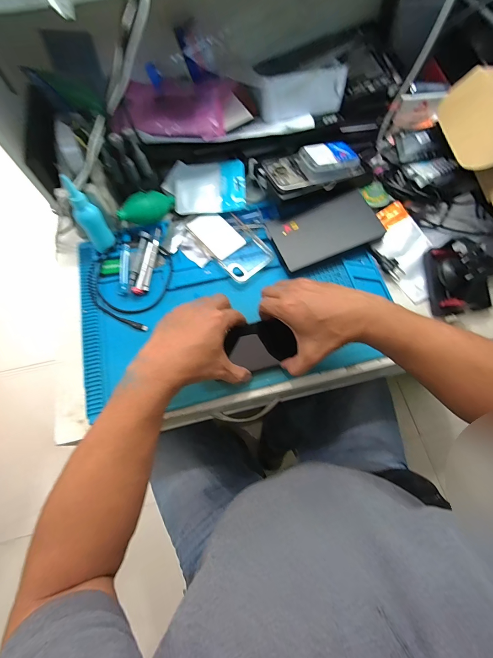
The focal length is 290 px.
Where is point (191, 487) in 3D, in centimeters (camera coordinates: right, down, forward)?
(-10.0, 28.7, 52.4)

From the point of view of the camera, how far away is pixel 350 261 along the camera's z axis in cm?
48.4

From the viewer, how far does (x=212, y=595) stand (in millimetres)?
239

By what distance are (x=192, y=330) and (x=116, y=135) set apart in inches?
12.43

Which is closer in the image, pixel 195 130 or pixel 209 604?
pixel 209 604

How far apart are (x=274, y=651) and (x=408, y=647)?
81 mm

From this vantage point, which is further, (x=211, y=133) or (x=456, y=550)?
(x=211, y=133)

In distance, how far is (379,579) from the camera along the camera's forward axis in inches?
8.45

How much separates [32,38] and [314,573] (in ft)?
2.59

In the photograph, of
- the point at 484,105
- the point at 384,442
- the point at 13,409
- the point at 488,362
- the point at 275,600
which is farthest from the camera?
the point at 13,409

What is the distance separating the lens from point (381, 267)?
1.540 ft

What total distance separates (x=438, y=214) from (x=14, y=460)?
5.916ft

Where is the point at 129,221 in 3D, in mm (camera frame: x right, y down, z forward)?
(-200, -184, 495)

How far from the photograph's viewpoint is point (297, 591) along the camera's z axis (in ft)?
0.73

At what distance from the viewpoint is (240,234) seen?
49.6 cm

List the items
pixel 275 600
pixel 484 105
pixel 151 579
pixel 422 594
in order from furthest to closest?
pixel 151 579 → pixel 484 105 → pixel 275 600 → pixel 422 594

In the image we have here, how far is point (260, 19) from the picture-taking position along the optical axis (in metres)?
0.48

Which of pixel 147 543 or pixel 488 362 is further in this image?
pixel 147 543

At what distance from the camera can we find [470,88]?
1.450 feet

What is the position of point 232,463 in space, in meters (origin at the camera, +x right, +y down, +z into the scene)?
(-0.030, 0.278, 0.595)

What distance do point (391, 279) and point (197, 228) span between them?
33.1 cm

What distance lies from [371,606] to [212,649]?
0.373 ft

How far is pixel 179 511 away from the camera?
19.95 inches
